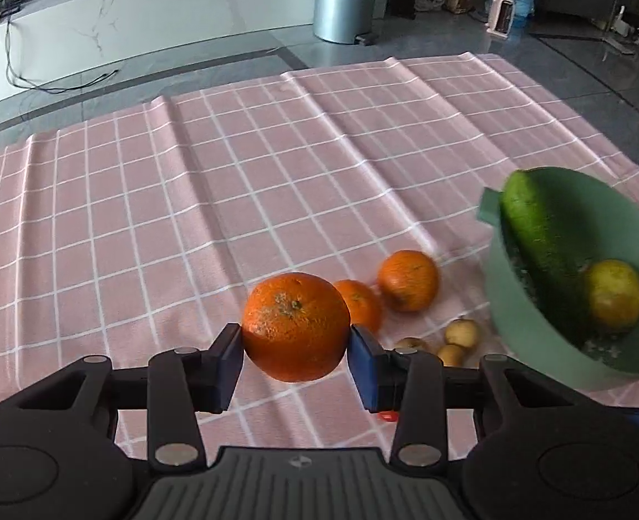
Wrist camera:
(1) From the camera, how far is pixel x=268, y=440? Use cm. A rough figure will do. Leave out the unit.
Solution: 24
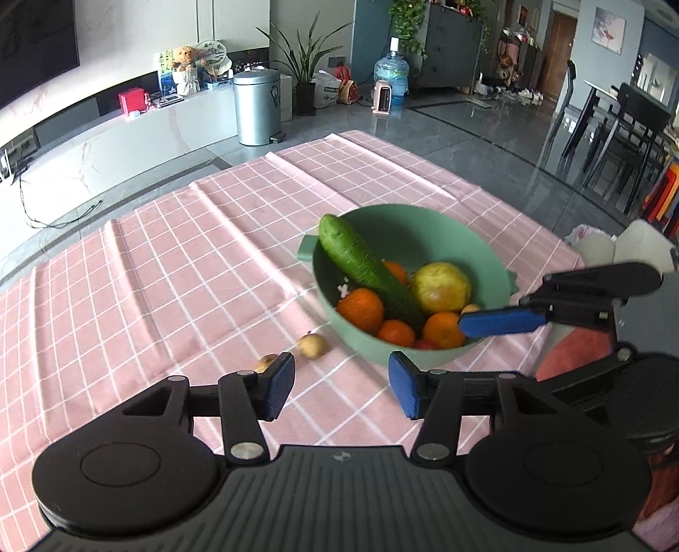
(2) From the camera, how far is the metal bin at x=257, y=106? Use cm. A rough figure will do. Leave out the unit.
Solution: 137
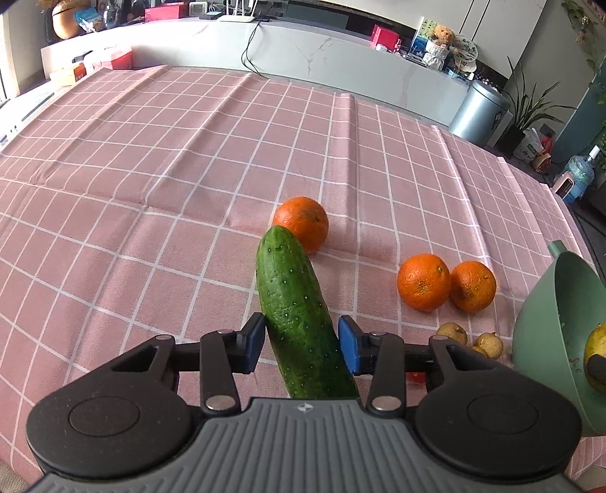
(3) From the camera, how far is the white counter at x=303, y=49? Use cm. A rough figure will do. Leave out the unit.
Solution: 123
